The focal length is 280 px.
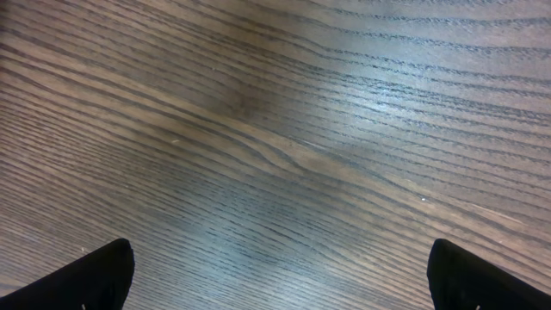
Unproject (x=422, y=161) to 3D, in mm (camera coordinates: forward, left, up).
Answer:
(156, -81, -3)

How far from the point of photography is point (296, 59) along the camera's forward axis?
5.90 inches

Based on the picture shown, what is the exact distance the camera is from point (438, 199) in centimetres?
16.1

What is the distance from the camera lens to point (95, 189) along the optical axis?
0.582ft

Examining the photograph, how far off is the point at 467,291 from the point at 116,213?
0.617ft

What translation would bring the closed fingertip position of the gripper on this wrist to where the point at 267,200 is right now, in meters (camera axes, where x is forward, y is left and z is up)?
(0.074, 0.005, 0.007)

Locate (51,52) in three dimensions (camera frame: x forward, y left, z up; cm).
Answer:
(16.0, 13.1, 6.0)

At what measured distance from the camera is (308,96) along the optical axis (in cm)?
15.4

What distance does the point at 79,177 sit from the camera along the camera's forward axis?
0.177 meters

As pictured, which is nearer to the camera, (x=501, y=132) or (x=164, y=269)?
(x=501, y=132)

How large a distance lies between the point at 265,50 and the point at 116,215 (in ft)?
0.461

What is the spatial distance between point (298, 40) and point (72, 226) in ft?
0.614

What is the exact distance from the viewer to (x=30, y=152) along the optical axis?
0.575 feet

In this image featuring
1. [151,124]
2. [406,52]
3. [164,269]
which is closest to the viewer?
[406,52]

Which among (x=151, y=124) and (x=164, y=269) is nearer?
(x=151, y=124)

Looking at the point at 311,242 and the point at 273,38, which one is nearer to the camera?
the point at 273,38

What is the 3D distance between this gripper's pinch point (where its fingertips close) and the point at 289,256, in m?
0.087

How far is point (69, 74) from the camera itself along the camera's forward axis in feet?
0.531

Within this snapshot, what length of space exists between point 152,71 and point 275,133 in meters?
0.078

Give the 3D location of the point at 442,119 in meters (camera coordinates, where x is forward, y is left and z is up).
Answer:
(0.150, -0.090, 0.020)

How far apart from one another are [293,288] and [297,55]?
0.144 meters

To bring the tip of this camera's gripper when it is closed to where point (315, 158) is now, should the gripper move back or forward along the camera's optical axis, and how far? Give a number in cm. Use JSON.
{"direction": "forward", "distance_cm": 6.6}

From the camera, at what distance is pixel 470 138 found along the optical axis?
0.151 m

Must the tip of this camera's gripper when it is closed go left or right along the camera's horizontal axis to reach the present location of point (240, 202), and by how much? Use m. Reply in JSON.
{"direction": "left", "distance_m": 0.021}

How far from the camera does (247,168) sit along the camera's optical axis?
0.166 m

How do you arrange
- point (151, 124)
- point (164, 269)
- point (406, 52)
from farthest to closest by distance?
point (164, 269)
point (151, 124)
point (406, 52)

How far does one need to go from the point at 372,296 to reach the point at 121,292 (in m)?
0.151
